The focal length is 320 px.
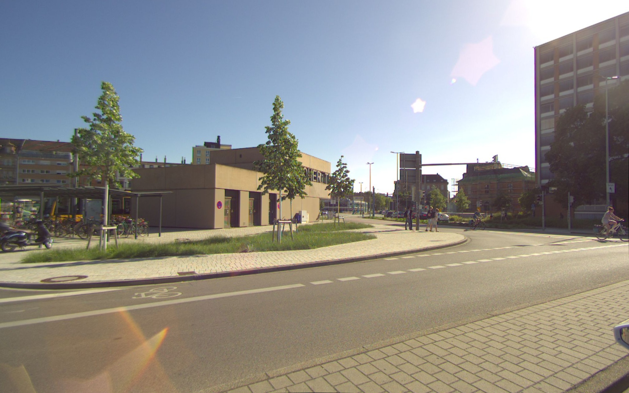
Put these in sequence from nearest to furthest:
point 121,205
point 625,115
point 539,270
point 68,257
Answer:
point 539,270
point 68,257
point 121,205
point 625,115

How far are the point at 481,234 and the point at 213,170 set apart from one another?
59.2 ft

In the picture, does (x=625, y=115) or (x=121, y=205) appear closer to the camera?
(x=121, y=205)

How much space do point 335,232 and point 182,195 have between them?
13201 mm

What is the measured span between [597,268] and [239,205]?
73.4 feet

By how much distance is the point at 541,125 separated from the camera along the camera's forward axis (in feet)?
238

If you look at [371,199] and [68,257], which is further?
[371,199]

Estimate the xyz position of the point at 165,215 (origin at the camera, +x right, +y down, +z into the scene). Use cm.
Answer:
(-1175, 124, 2509)

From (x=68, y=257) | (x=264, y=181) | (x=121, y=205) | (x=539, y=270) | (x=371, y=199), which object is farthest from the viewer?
(x=371, y=199)

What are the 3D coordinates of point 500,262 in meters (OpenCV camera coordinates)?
(4.84, 1.62, 8.49)

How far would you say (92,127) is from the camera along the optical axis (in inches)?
438

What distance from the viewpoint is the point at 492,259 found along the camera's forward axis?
29.7 ft

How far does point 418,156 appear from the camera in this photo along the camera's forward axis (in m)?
26.7

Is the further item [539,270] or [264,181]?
[264,181]

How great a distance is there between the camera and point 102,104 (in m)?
11.4

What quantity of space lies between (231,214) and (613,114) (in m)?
49.1

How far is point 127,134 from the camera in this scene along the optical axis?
11.7 meters

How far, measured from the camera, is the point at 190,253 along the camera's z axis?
1040 cm

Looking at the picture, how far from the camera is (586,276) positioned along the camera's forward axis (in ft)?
22.2

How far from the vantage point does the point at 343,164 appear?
26802mm

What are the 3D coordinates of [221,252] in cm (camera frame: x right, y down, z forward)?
(-327, 175, 1103)

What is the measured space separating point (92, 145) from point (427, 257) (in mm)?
11791

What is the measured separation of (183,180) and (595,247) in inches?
948
